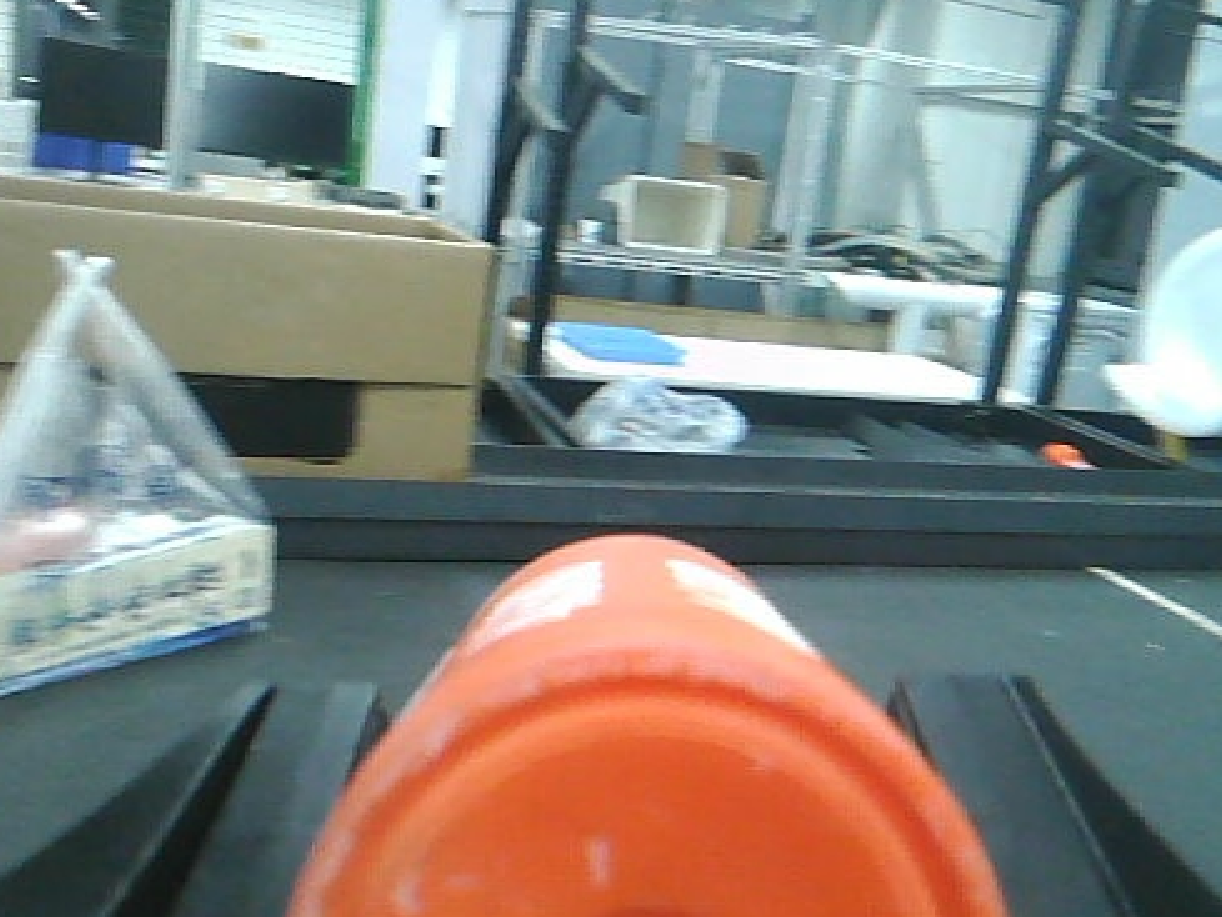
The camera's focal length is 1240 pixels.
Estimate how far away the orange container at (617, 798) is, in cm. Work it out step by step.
Actual size ≈ 4.0 cm
Endpoints: (341, 798), (955, 798)
Size in the image = 955 - 341 = 614 px
Distance from the camera = focal length × actual size / size in the image = 1240 × 4.0 / 614 = 8.1 cm
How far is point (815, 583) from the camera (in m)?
1.169
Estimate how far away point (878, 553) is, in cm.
121.1
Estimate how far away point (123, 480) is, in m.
0.802
